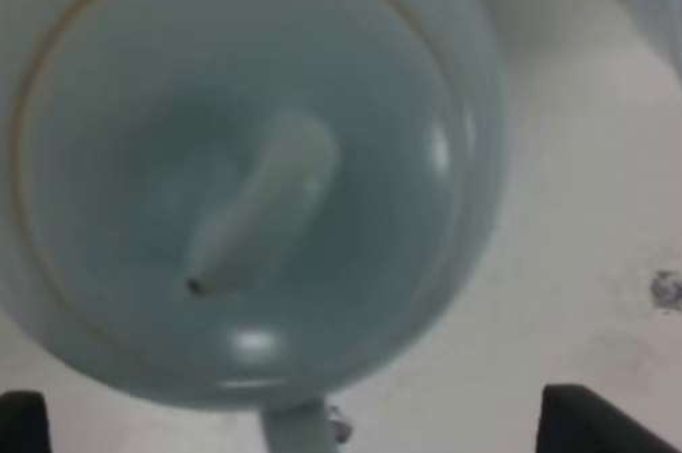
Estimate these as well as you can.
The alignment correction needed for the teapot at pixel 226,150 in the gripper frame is ten millimetres left and fifty-one millimetres up.
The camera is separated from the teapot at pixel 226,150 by seventy-nine millimetres.
